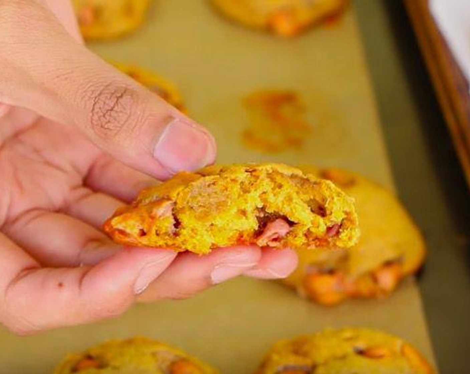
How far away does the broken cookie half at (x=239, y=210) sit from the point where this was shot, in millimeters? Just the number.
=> 330
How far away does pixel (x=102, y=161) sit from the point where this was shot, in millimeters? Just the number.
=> 419
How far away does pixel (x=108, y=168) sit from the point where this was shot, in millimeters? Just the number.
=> 416
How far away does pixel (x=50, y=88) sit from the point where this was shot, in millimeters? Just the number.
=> 337
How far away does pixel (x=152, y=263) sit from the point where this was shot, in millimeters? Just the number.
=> 339
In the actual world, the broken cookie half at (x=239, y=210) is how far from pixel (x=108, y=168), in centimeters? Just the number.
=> 9.6
